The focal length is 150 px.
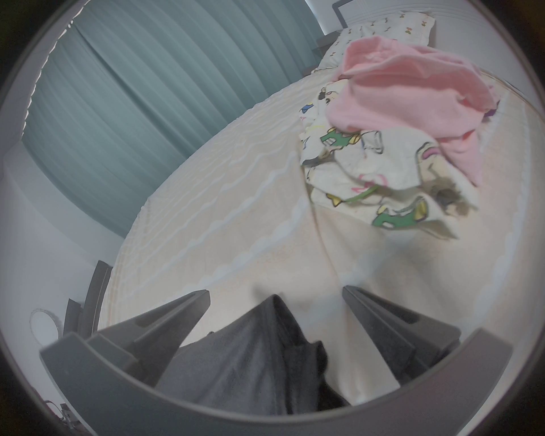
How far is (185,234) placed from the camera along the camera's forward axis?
0.25 metres

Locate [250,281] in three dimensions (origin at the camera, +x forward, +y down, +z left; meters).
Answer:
(0.126, 0.057, 0.020)

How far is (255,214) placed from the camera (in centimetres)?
17.1

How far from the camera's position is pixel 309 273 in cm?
10.1

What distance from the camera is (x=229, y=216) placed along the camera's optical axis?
0.655ft

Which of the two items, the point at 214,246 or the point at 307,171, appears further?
the point at 214,246

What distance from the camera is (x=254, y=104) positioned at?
1.02 meters

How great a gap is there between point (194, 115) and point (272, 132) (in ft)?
3.69

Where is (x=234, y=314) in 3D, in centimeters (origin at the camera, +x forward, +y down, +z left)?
(11.4, 8.5, 3.3)

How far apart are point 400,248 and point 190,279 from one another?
0.22 metres

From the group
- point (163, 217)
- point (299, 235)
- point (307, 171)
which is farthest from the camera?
point (163, 217)

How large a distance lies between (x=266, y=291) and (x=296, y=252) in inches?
1.59

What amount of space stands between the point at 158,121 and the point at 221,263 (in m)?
1.43

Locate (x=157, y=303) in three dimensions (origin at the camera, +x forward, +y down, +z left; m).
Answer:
(0.181, 0.138, 0.187)

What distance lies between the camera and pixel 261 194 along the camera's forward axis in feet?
0.61

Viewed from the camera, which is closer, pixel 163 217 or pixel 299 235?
pixel 299 235

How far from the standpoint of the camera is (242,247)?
15.4 centimetres

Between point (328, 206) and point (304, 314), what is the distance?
88 mm

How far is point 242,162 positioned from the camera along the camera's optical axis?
0.28 meters

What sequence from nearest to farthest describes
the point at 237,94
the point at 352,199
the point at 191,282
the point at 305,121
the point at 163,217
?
the point at 352,199 < the point at 191,282 < the point at 305,121 < the point at 163,217 < the point at 237,94

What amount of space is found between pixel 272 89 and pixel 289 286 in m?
1.42

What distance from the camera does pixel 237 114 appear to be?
105.3 cm

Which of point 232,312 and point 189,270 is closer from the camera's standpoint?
point 232,312
